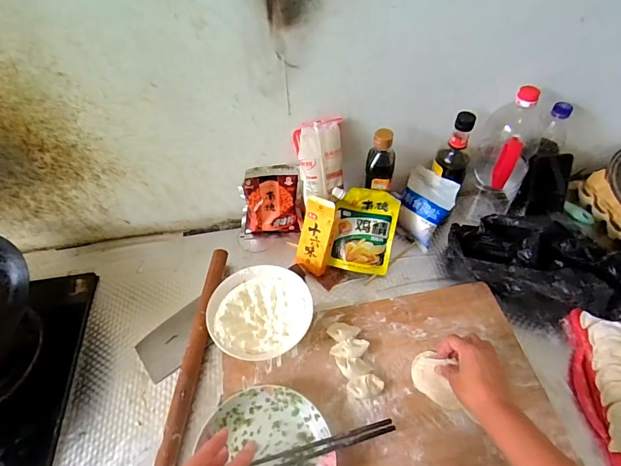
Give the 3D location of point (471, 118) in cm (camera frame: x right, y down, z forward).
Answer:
(27.4, -19.5, 65.9)

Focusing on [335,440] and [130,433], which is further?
[130,433]

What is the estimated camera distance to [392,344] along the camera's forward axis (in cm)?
64.7

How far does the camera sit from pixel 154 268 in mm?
795

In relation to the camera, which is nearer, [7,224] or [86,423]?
[86,423]

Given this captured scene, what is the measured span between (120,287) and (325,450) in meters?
0.498

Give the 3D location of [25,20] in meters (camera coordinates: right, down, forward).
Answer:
(-0.367, -0.274, 0.501)

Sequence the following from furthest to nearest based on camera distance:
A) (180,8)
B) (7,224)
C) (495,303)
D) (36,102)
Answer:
(7,224)
(495,303)
(36,102)
(180,8)

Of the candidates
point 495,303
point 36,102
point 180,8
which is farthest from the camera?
point 495,303

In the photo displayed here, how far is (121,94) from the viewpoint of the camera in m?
0.606

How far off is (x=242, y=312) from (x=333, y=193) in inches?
10.67

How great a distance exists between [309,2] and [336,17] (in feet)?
0.150

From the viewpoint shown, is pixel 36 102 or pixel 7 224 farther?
pixel 7 224

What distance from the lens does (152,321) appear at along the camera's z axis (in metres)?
0.724

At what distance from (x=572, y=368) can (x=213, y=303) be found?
23.65 inches

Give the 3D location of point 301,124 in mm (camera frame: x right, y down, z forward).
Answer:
(-16, -190, 678)

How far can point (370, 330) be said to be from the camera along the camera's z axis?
661 millimetres

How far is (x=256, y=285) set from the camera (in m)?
0.684

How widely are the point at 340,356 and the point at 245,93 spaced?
45.3 cm

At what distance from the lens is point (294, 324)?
0.647m

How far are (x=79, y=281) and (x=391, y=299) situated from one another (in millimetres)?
605

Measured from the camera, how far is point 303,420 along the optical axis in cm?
57.1

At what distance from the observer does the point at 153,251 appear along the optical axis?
822 millimetres
